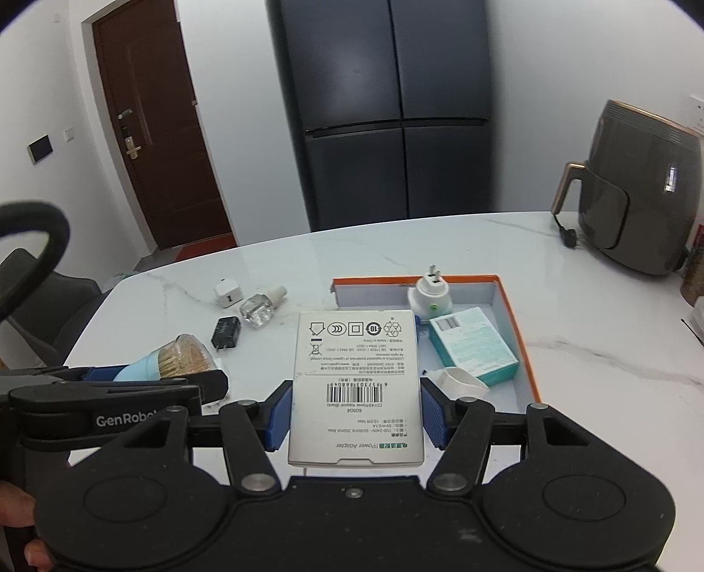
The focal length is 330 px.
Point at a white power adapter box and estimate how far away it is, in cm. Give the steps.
Pixel: (355, 408)
Edge pixels: (292, 390), (419, 387)
Size in pixels = sqrt((419 - 292)^2 + (390 - 387)^2) = 127 px
Real size: about 5.1 cm
Depth = focal length * real size / size in pixels = 330 * 5.1 / 127 = 13.3 cm
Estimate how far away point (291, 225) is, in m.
1.41
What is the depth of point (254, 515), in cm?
4.7
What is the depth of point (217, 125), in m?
1.08
